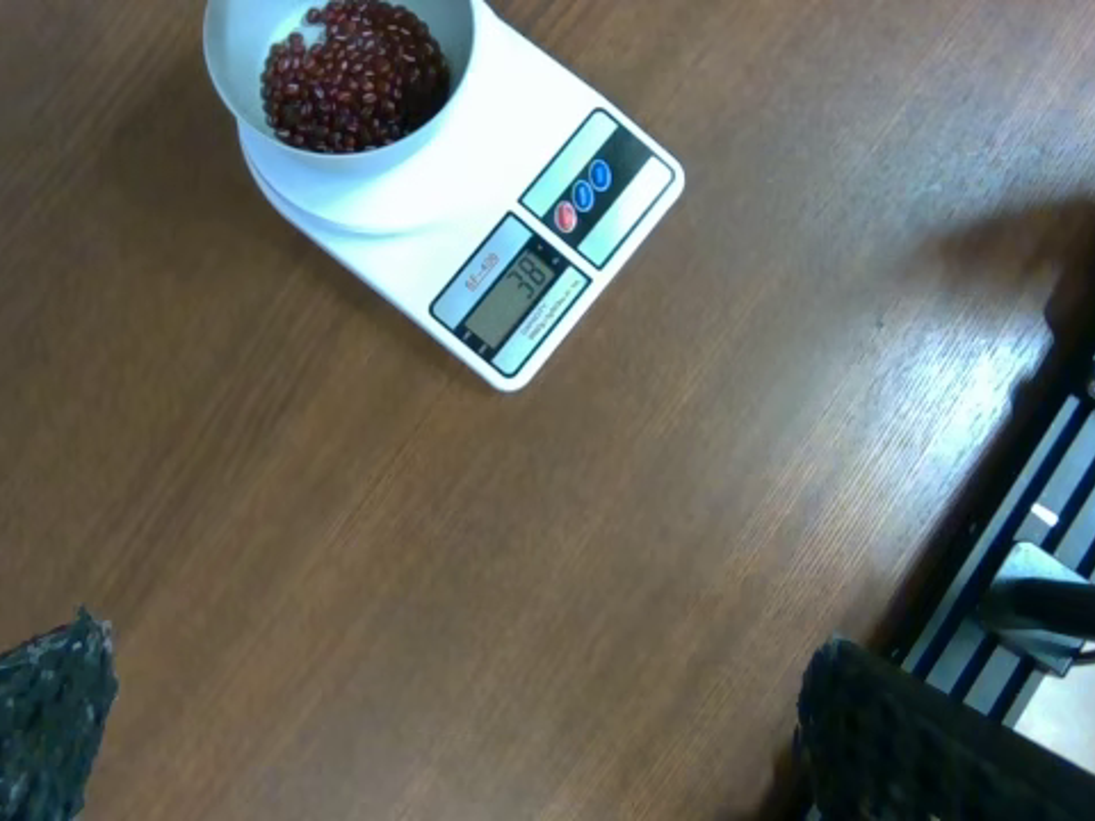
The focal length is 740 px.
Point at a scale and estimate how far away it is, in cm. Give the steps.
Pixel: (491, 229)
Edges: (363, 279), (543, 55)
Size in pixels = sqrt((543 - 363)^2 + (279 - 55)^2) = 287 px
True size ≈ 15.2 cm
Distance = focal length * true size / size in pixels = 740 * 15.2 / 287 = 39.2 cm
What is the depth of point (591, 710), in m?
0.370
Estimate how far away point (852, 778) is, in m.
0.087
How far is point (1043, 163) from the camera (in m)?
0.406
